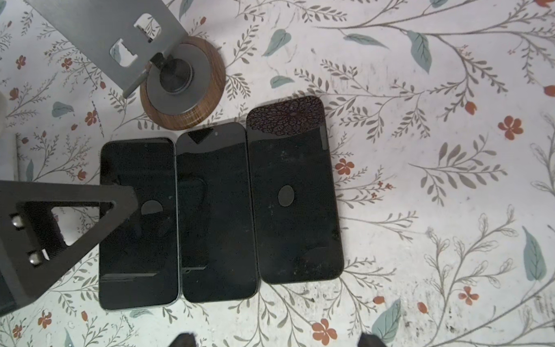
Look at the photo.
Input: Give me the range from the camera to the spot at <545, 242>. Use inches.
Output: 7.5
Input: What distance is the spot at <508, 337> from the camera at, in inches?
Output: 7.2
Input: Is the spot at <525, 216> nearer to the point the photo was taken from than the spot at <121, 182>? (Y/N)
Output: Y
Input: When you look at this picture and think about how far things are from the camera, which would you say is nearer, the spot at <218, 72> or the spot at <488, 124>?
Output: spot at <488, 124>
